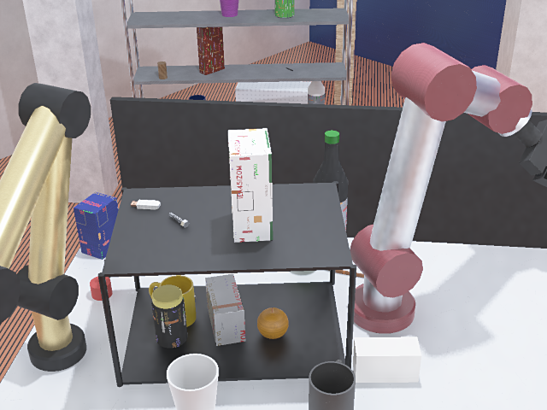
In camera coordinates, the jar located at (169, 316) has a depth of 4.6 ft.
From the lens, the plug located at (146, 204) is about 4.6 ft away.
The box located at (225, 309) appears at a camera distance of 4.6 ft.
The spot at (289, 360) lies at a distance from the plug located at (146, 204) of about 1.3 ft.
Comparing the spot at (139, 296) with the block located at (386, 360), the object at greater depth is the spot at (139, 296).
